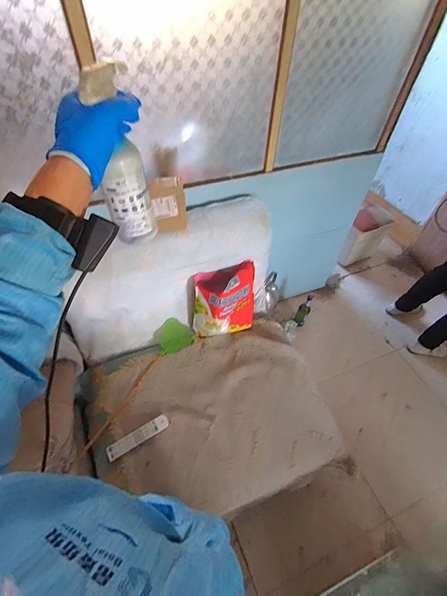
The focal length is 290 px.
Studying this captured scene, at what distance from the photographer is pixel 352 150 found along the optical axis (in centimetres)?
132.7

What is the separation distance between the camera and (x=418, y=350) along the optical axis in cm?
173.3

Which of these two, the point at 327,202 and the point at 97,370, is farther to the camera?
the point at 327,202

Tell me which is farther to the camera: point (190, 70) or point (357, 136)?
point (357, 136)

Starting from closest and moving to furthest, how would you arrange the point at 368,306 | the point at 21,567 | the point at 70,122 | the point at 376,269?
the point at 21,567
the point at 70,122
the point at 368,306
the point at 376,269

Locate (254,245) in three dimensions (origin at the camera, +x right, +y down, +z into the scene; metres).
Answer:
(0.124, -0.206, 1.157)

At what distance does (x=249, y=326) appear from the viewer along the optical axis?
128.3 cm

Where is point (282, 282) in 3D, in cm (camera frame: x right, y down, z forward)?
(38.0, -10.0, 189.3)

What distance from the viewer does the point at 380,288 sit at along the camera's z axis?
2.074 metres

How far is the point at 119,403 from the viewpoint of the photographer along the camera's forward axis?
1052mm

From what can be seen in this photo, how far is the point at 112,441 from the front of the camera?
98.0 centimetres

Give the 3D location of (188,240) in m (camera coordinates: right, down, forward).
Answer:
(-0.125, -0.203, 1.035)

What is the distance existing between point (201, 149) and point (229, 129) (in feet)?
0.397

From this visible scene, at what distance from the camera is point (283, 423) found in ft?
3.465

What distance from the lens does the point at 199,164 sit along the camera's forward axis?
1.101 meters

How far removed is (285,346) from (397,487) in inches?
33.86

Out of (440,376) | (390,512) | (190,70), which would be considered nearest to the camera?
(190,70)

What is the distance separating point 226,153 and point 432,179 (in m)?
1.800

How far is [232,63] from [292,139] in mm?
373

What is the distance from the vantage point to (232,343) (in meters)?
1.234

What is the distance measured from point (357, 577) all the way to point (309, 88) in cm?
152.7

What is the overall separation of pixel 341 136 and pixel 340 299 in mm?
1122

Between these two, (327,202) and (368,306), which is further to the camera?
(368,306)
